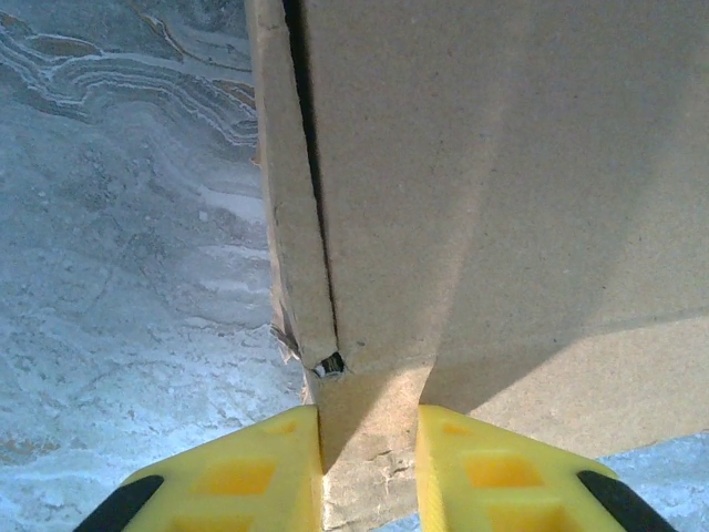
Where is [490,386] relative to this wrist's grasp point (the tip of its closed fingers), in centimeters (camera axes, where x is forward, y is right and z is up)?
(0.3, 2.8, 0.9)

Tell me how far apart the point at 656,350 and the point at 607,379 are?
0.56 inches

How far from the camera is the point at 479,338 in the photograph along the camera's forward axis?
0.09m

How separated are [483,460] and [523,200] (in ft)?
0.17

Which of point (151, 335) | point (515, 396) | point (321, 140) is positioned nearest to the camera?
point (321, 140)

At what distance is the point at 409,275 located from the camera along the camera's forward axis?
8.5 cm

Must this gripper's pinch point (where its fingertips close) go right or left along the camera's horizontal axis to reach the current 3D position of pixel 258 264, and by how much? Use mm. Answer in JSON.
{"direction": "left", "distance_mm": 31}

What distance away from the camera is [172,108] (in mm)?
123

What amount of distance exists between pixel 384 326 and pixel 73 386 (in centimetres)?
9.1

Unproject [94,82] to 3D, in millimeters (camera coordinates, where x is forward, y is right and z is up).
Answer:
(118, -73, 50)

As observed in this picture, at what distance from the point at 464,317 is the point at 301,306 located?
3.3 cm

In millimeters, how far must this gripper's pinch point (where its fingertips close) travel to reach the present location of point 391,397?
10

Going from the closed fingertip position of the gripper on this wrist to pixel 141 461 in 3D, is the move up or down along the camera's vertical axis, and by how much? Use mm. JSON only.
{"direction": "down", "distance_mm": 20}

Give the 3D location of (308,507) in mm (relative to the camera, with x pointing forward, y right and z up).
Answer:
(75, -9, -42)

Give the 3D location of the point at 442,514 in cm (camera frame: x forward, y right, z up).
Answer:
(6.3, 1.2, -3.6)

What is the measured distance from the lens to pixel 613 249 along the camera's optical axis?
0.10 meters

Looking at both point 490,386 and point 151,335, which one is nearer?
point 490,386

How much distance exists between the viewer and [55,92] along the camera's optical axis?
115 mm

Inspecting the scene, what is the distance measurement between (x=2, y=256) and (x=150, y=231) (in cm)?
3.6

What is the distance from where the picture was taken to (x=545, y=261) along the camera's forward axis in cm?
9.3

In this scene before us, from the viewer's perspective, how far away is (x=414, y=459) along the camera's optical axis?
9.8 centimetres

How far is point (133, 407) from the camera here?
12.0 cm

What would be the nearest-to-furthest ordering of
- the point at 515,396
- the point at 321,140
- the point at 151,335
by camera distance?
the point at 321,140 → the point at 515,396 → the point at 151,335

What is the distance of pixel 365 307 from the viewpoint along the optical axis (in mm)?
84

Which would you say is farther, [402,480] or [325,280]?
[402,480]

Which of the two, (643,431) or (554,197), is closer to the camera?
(554,197)

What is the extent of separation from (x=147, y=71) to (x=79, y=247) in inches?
2.07
